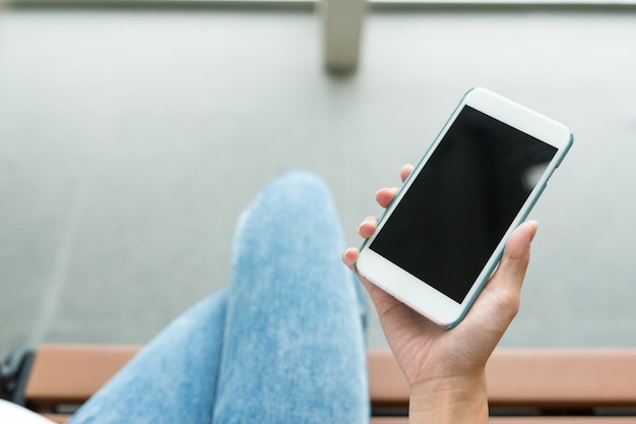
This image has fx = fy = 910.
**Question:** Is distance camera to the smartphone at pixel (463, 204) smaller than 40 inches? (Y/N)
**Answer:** Y

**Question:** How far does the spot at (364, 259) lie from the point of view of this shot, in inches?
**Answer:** roughly 21.7 inches

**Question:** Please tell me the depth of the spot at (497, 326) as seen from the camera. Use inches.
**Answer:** roughly 19.6 inches

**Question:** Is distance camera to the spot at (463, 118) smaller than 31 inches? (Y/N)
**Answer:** Y

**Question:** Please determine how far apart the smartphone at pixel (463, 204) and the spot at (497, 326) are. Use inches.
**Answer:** roughly 3.3 inches

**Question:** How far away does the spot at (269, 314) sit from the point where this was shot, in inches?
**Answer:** roughly 22.5 inches

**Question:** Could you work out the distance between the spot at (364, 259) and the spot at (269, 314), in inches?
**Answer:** roughly 2.8 inches

